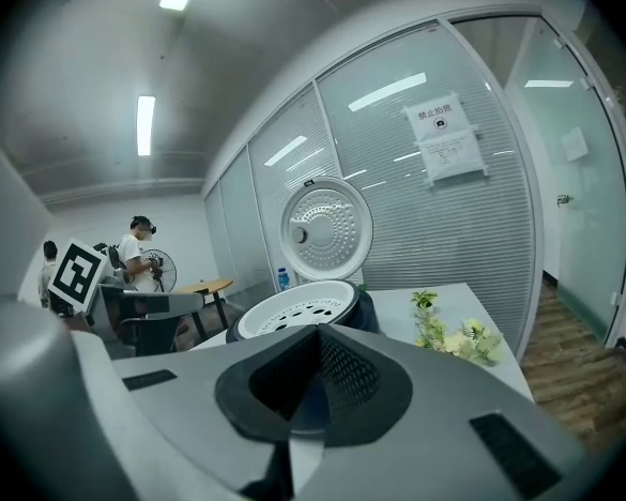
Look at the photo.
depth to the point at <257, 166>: 175cm.
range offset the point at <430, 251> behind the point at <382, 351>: 76cm.
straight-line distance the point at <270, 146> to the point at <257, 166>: 31cm.
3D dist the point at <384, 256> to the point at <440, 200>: 48cm.
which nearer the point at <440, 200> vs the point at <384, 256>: The point at <440, 200>.
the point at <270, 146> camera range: 154cm.
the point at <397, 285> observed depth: 100cm.
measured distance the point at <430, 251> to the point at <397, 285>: 31cm.
